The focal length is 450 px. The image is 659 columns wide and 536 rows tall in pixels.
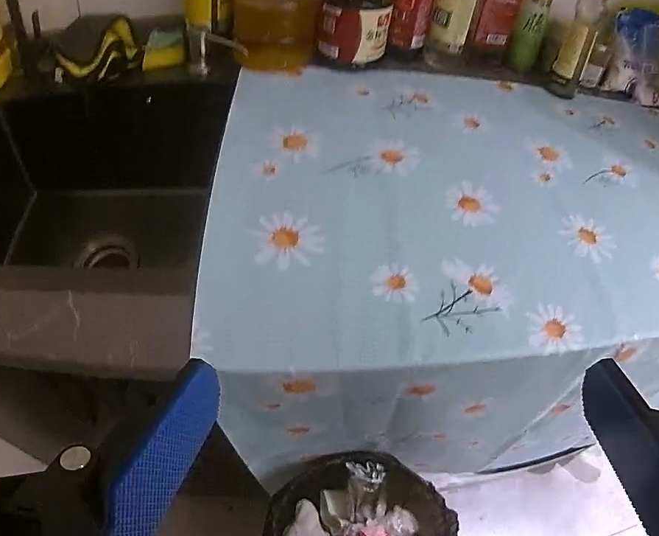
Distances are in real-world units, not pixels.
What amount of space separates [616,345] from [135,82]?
25.41 inches

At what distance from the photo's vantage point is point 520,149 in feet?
1.64

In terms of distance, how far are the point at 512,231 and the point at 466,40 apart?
330 millimetres

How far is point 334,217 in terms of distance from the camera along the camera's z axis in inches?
16.32

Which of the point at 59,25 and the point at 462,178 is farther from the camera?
the point at 59,25

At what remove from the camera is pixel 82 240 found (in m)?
0.62

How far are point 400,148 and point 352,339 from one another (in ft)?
0.79

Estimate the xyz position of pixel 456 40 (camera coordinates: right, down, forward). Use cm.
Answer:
(16.8, -31.5, 55.5)

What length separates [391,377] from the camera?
0.34m

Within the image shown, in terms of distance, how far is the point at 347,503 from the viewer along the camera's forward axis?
1.972 feet

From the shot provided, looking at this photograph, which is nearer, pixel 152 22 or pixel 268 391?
pixel 268 391

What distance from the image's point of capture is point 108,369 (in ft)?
1.05

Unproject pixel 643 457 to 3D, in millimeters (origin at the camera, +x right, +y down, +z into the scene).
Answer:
(63, 41, 72)

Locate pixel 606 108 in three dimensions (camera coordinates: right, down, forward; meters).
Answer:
(0.432, -0.252, 0.591)

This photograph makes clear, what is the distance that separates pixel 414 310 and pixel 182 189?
18.33 inches

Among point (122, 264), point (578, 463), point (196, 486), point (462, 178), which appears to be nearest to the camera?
point (462, 178)

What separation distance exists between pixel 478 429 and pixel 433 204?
27.4cm

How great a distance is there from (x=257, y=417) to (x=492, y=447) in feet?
1.18

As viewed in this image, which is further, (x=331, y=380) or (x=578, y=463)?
(x=578, y=463)

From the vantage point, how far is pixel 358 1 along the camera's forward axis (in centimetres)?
49.7

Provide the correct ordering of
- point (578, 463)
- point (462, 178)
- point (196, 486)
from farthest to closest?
point (578, 463), point (196, 486), point (462, 178)

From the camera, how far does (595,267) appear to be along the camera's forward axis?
39.5 cm

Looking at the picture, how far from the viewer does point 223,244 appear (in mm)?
388
